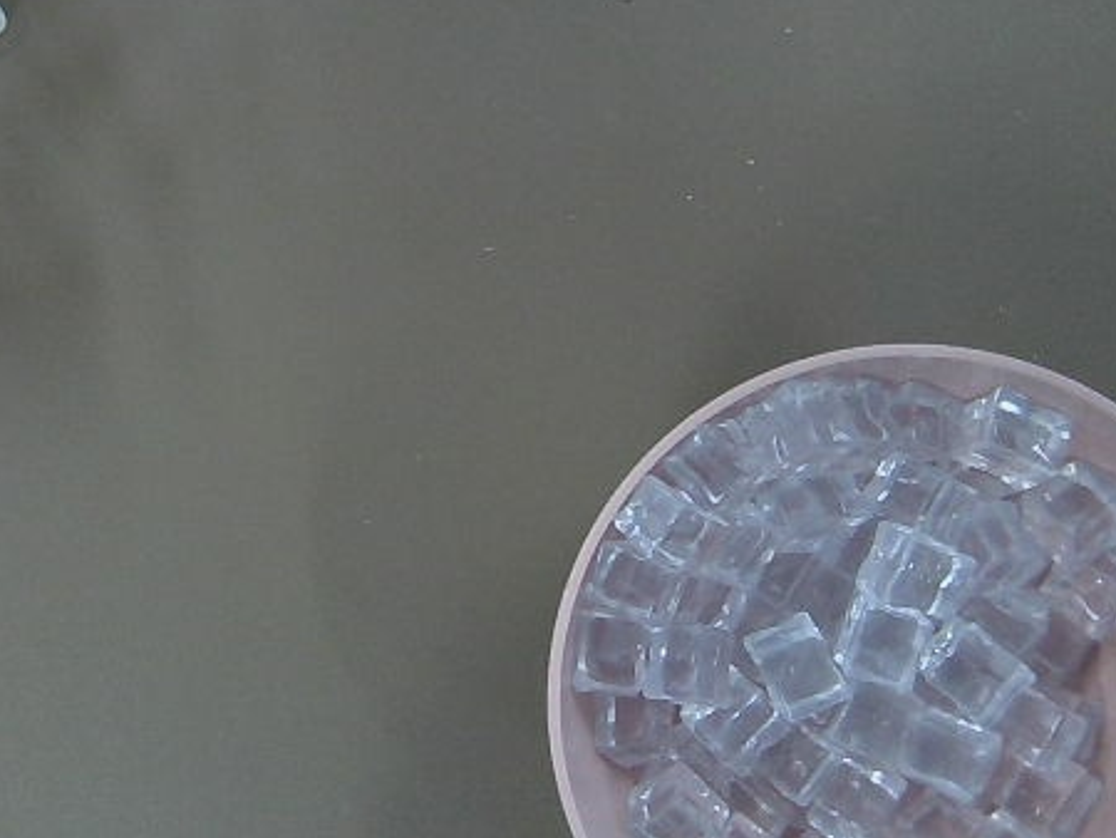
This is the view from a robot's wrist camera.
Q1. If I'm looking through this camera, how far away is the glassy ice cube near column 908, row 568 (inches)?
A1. 13.7 in

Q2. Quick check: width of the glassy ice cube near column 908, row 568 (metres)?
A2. 0.022 m

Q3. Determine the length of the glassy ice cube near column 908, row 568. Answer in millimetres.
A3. 32 mm

